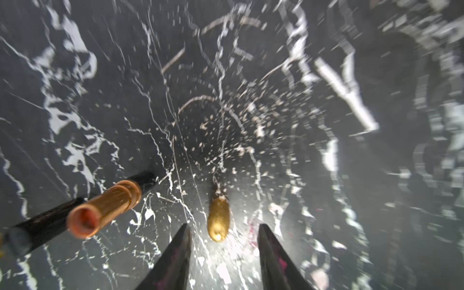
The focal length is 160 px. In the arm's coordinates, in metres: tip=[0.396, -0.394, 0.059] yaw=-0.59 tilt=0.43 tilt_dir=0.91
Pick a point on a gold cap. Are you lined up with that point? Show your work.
Gold cap: pixel (219, 221)
Where the gripper would land: (225, 203)
Offset right in the picture ≈ -0.005 m
Offset up in the picture ≈ -0.003 m
Picture right, in the arm's axes = (cos(yaw), sin(yaw)) = (cos(-0.59), sin(-0.59)) = (0.831, -0.556)
Picture up, in the arm's axes = (-sin(yaw), cos(yaw)) = (0.556, 0.831)
Move = offset right × picture right + offset up × picture up = -0.005 × (0.831, -0.556) + (-0.003) × (0.556, 0.831) = (-0.006, 0.000) m
Goal = tip + move = (0.396, -0.394) + (-0.006, 0.000) = (0.390, -0.394) m
Length of the move = √((-0.006)² + 0.000²) = 0.006 m
Lined up (within 0.02 m)? 0.006 < 0.02, so yes
